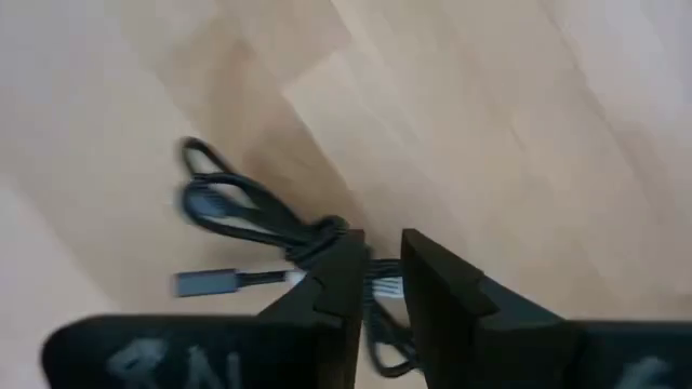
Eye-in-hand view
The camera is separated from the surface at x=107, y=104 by 17.8 centimetres.
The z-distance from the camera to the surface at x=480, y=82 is 19.2 centimetres.
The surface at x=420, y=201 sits 19.5 centimetres from the camera.
